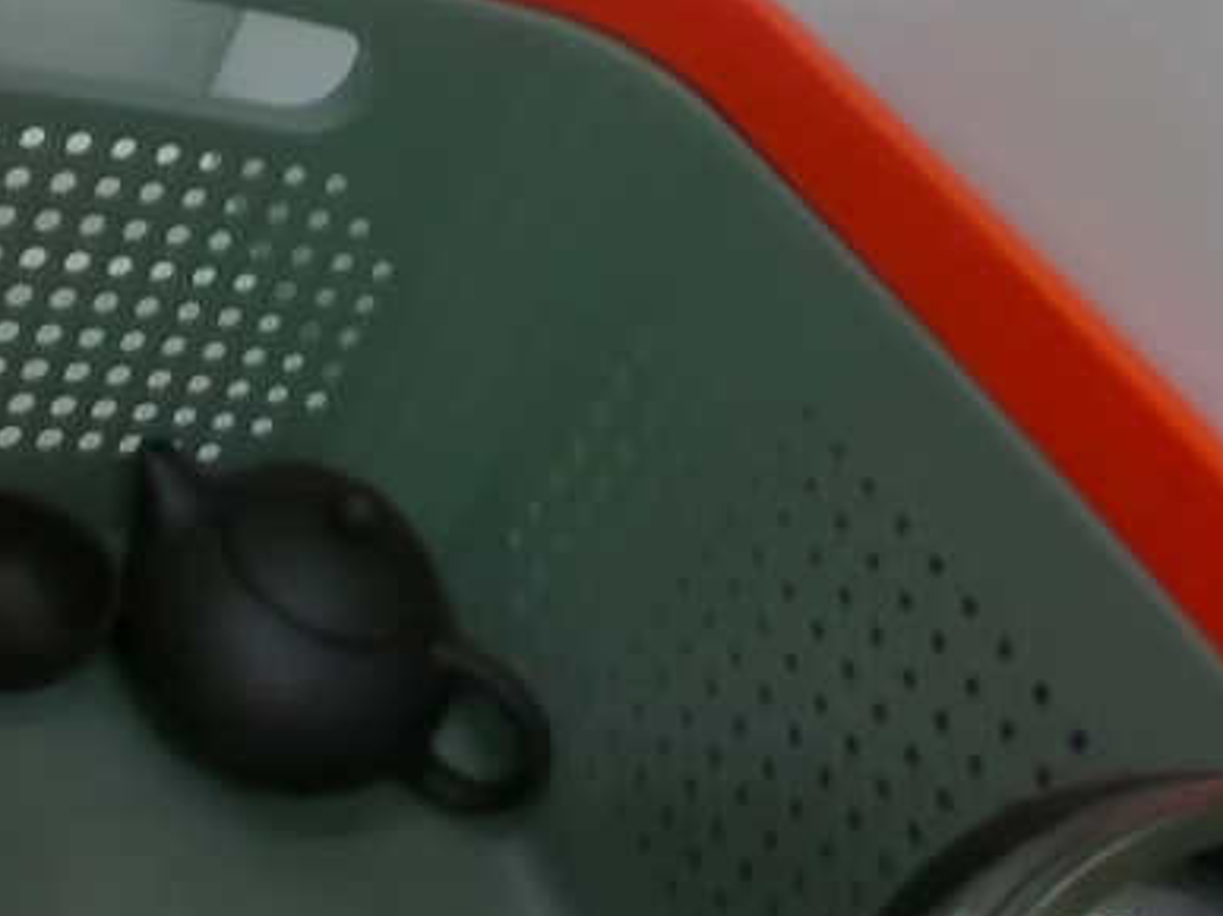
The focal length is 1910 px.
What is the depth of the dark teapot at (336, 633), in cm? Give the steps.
True size: about 8.0 cm
Endpoints: (124, 603), (481, 655)
Size in pixels = sqrt((481 - 124)^2 + (655 - 603)^2) = 361 px
Distance from the camera = focal length * true size / size in pixels = 1910 * 8.0 / 361 = 42.3 cm
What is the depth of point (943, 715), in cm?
34.7
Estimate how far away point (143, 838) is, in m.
0.395
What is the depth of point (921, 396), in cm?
35.5
